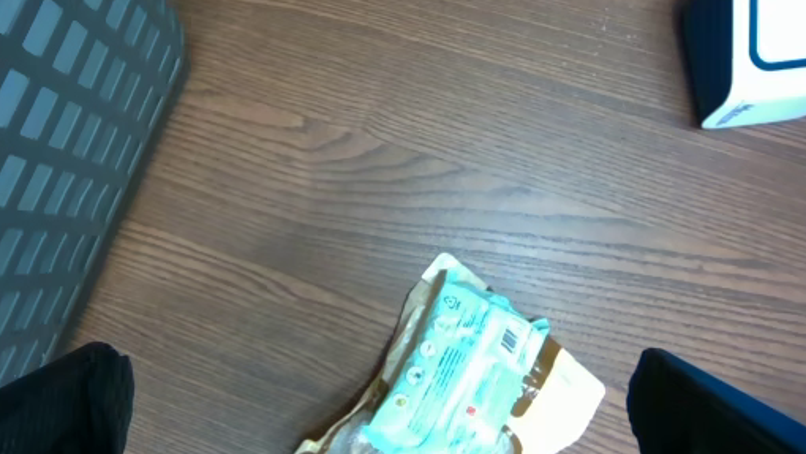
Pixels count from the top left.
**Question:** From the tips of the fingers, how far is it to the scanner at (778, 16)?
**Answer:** 397mm away.

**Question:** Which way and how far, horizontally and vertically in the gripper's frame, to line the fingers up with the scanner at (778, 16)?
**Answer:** Move the gripper 273mm to the right and 29mm up.

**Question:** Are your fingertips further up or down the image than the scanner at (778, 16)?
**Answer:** In the image, the fingertips appear further down.

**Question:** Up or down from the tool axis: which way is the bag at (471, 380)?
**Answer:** For pointing at the bag at (471, 380), the required vertical shift in the gripper's frame is down.

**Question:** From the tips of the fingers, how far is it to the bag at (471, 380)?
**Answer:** 266mm away.

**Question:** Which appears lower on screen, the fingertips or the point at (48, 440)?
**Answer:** The point at (48, 440) is lower in the shot.

